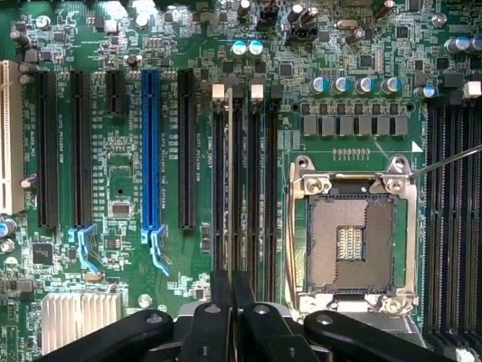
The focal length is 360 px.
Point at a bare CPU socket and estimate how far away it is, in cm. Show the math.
Pixel: (350, 240)
Opposite edges: (349, 292), (352, 195)
Span in the image = √((352 - 349)² + (292 - 195)²) = 97 px
True span ≈ 5.7 cm
Depth = focal length · true span / span in the image = 360 · 5.7 / 97 = 21.2 cm
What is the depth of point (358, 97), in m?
0.20
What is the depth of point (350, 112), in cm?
20.5
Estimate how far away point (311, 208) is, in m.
0.21
